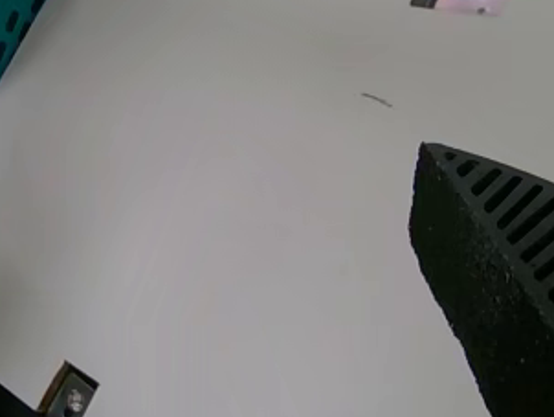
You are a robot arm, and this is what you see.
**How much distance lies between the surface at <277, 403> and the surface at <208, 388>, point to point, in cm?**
4.9cm

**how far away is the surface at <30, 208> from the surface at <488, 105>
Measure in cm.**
36.2cm

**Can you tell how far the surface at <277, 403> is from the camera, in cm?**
42.3cm

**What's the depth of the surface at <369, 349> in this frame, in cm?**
41.0cm

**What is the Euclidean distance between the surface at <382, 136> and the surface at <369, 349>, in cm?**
13.2cm

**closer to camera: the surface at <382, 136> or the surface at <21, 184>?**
the surface at <382, 136>

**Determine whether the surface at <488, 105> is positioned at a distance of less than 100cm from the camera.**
yes

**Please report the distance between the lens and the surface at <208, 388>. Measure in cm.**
44.6cm

